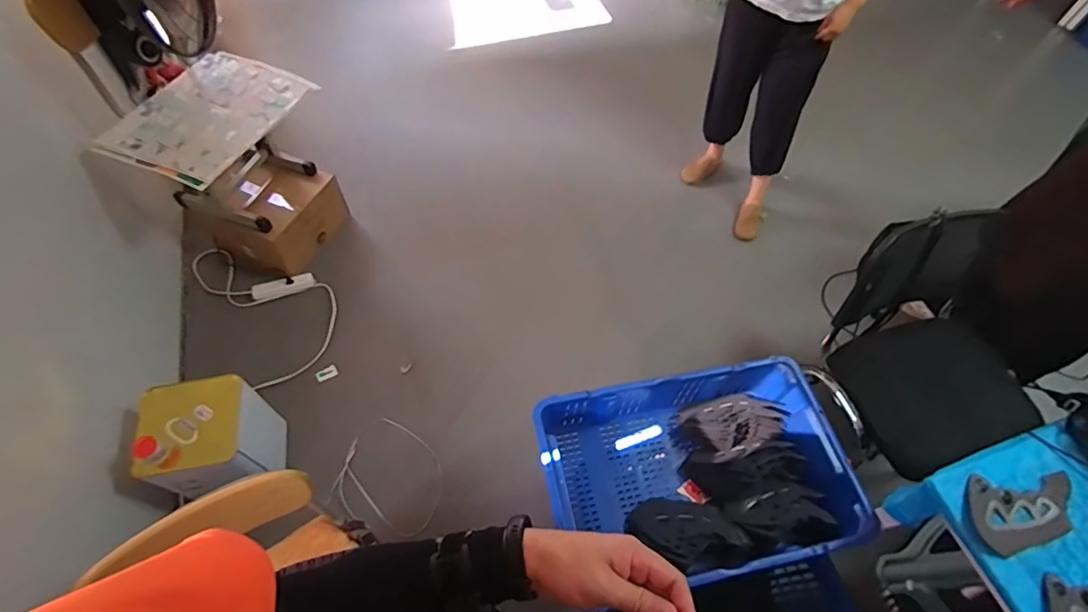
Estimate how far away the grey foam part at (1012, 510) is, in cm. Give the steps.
Edge pixels: (965, 498), (1070, 498)
Physical size ≈ 18.5 cm
Size in pixels = 1070 - 965 = 105 px
Focal length ≈ 510 px
Distance from the camera = focal length × physical size / size in pixels = 510 × 18.5 / 105 = 89.9 cm
